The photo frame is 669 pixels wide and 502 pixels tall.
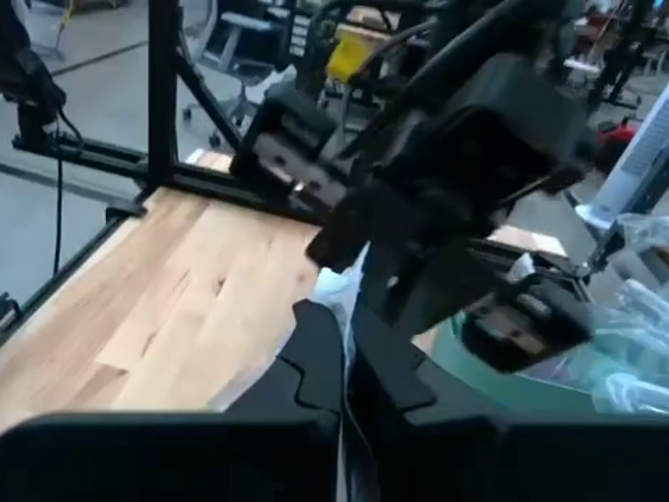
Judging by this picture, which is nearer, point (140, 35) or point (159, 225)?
point (159, 225)

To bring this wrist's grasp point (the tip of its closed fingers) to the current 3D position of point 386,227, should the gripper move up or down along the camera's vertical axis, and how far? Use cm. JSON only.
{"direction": "up", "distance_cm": 2.8}

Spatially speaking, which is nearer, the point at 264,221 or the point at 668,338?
the point at 668,338

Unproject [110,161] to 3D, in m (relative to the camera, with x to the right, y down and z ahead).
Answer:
(-0.410, -0.165, 0.788)

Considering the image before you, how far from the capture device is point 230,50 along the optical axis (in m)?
2.540

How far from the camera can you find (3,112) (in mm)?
2525

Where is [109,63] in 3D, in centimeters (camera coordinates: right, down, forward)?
(-185.7, -154.9, 353.2)

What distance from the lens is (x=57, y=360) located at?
449 mm

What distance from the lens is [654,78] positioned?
4.878 metres

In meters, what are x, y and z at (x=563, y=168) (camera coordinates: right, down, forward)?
(0.097, -0.035, 0.200)

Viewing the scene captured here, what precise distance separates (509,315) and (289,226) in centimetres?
56.6

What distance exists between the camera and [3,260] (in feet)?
5.088

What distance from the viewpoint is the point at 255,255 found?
68.4cm

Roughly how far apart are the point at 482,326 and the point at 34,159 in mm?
2565

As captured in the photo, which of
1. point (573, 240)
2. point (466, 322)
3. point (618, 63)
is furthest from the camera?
point (618, 63)

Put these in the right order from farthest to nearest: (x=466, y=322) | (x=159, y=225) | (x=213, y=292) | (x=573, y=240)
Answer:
1. (x=573, y=240)
2. (x=159, y=225)
3. (x=213, y=292)
4. (x=466, y=322)

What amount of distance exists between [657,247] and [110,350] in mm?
1824

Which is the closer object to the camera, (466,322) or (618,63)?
(466,322)

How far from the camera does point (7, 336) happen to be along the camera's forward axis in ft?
1.487

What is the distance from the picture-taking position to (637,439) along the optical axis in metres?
0.036

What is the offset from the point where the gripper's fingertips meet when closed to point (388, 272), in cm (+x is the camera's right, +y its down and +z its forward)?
(2.2, -0.9, 8.2)

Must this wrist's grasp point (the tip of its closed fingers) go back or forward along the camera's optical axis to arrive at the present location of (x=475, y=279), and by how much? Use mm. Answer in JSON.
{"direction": "forward", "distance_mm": 105}

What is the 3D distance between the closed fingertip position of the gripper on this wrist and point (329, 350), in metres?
0.033

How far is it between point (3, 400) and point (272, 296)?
12.82 inches

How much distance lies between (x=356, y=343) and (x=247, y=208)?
0.732 metres

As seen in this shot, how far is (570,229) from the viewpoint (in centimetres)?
272.3

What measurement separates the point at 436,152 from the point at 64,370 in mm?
433
